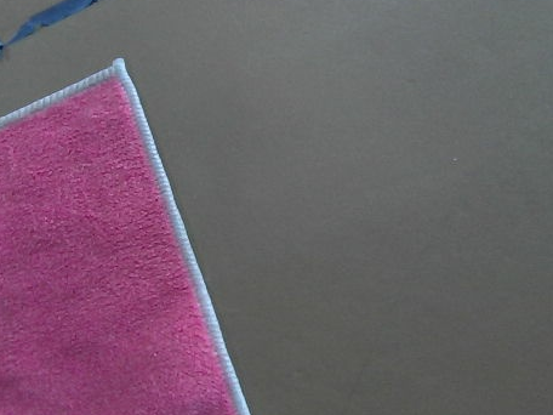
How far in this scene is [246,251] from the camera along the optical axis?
0.889 ft

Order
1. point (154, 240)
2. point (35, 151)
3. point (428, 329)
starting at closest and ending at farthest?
point (428, 329), point (154, 240), point (35, 151)

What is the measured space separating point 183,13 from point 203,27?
0.014m

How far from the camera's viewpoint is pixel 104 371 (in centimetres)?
27.4

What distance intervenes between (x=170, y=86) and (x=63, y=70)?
0.063m

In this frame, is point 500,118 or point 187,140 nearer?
point 500,118

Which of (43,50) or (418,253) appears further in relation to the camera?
(43,50)

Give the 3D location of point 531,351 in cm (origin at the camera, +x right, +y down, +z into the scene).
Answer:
(10.9, 6.2, 24.2)

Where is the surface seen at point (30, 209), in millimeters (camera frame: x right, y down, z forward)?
(-130, 1, 294)

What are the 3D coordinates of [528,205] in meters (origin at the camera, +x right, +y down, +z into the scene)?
(0.111, -0.001, 0.249)

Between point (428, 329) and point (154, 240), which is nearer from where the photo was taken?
point (428, 329)

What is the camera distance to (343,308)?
0.259 meters

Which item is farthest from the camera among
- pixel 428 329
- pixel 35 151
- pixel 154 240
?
pixel 35 151

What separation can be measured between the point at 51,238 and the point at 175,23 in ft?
0.423

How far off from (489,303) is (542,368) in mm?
34

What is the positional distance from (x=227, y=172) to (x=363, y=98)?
7.5cm

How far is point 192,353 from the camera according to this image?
26.4cm

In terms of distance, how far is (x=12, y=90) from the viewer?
1.011 ft

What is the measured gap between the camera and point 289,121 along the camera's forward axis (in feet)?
0.902

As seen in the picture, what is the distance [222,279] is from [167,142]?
0.248 feet

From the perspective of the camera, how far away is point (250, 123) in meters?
0.279

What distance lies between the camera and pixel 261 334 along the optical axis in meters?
0.265

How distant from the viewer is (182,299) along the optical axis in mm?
271
